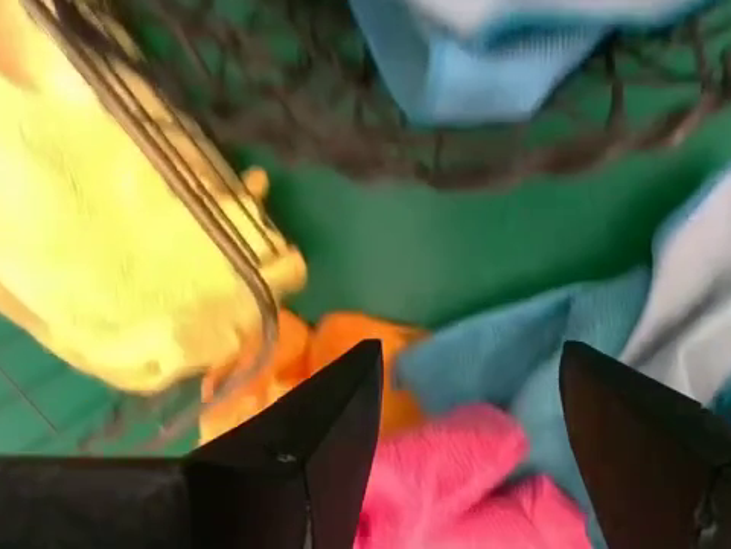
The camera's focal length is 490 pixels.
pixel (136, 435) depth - 13 inches.
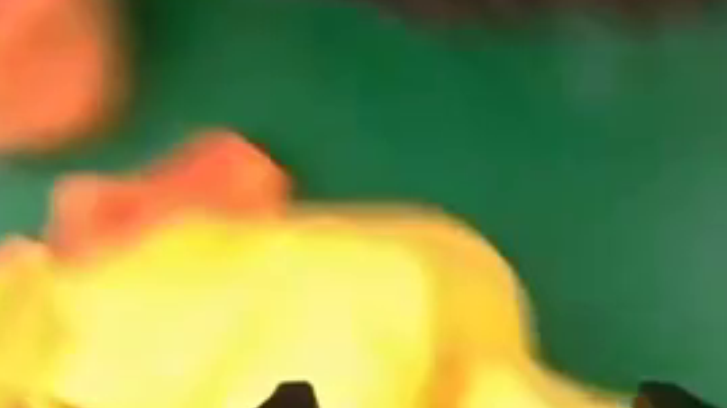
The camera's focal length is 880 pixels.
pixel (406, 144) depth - 10 inches.
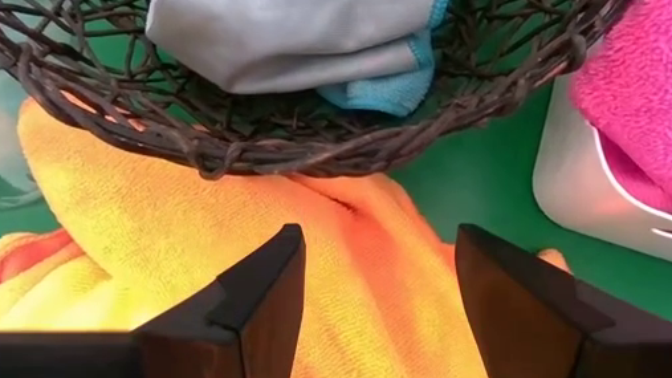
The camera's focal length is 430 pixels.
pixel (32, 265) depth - 8 inches.
